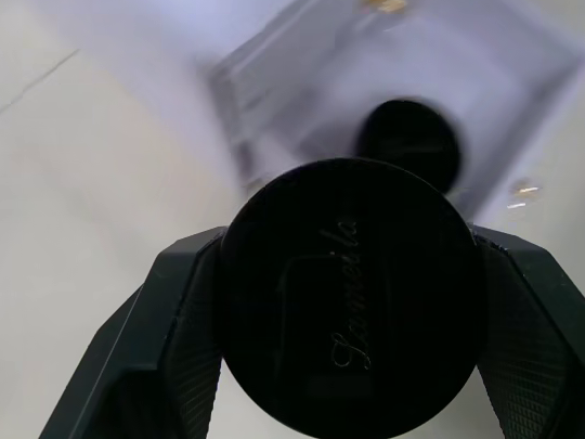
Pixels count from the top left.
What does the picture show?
A gripper holds a round, shiny black object with cursive lettering above a pale surface, with a white box-like container and another round black item behind it.
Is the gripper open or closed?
It is closed around an object, with its fingers held apart by it.
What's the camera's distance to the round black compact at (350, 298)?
8.1 centimetres
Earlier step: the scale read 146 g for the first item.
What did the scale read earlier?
The scale read 146 g for the first item.
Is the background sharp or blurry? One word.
Blurry
